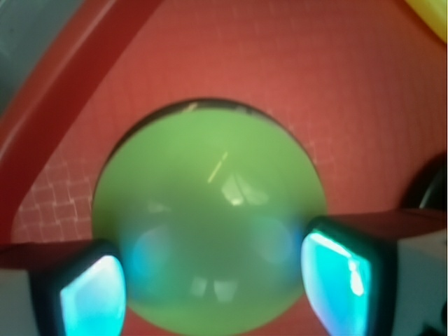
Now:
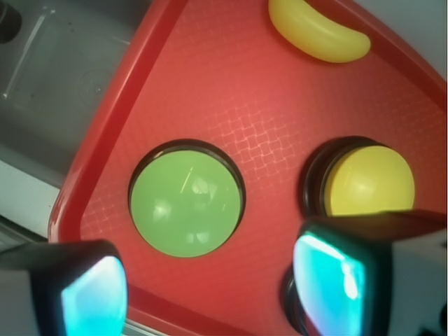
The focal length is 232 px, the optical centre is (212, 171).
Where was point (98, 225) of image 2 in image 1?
[41, 231]
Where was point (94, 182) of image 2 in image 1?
[45, 153]
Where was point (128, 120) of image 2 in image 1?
[125, 55]
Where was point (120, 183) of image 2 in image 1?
[91, 162]
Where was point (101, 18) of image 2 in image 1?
out of view
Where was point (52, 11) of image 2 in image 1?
out of view
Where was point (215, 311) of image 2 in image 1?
out of view
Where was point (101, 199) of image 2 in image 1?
[54, 186]
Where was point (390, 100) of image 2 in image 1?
out of view
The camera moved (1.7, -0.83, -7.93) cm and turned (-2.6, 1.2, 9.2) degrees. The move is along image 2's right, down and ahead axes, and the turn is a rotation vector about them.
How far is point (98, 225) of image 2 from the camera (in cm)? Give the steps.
Same point in image 1: (41, 231)
Lens distortion: too large to triangulate
Depth ≈ 17.3 cm
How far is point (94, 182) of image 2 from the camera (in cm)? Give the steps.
Same point in image 1: (45, 153)
Lens distortion: too large to triangulate
Depth ≈ 16.7 cm
